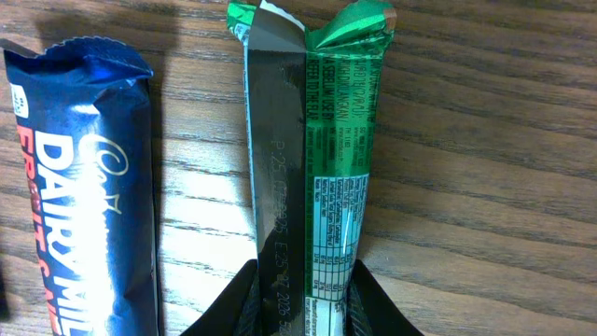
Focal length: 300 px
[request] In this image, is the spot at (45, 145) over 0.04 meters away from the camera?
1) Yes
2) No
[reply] 1
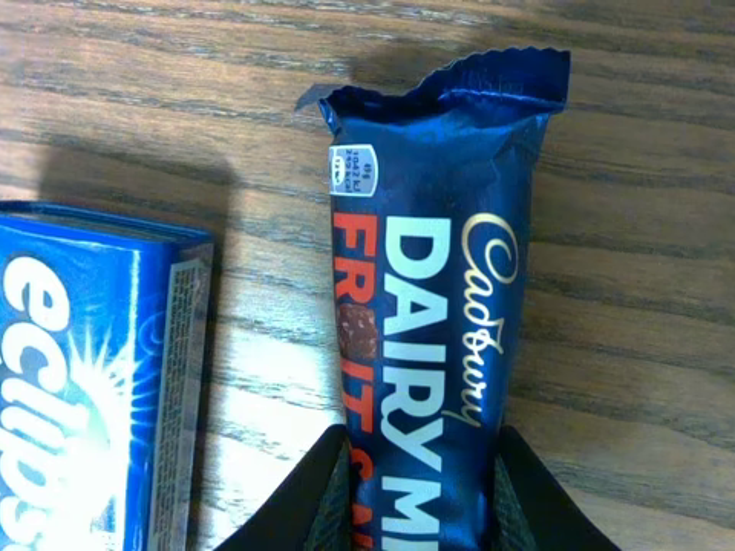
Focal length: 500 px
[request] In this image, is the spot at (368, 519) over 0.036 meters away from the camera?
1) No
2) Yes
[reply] 2
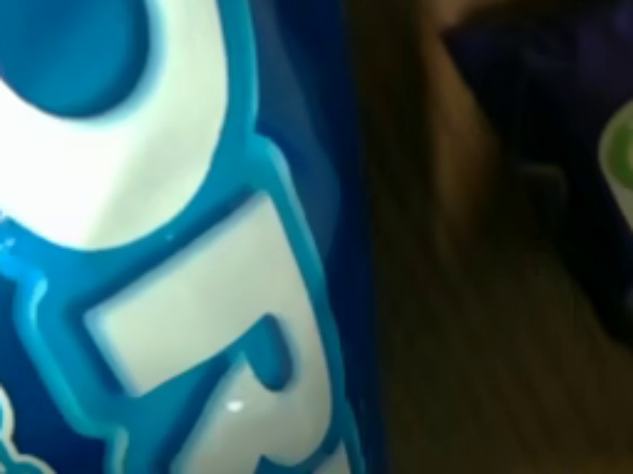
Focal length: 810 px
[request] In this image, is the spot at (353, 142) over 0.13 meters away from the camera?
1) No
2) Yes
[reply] 1
